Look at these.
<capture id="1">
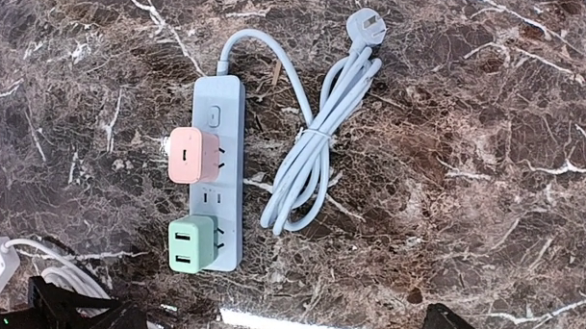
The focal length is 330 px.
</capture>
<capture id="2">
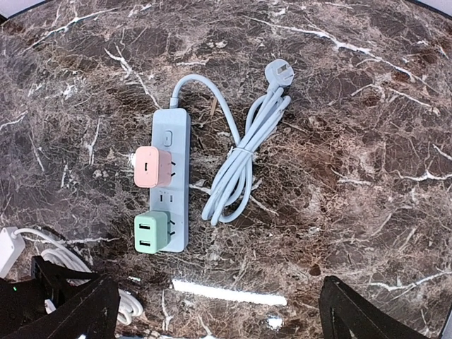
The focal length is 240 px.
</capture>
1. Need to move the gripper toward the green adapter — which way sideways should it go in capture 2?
left
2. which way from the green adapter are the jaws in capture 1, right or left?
right
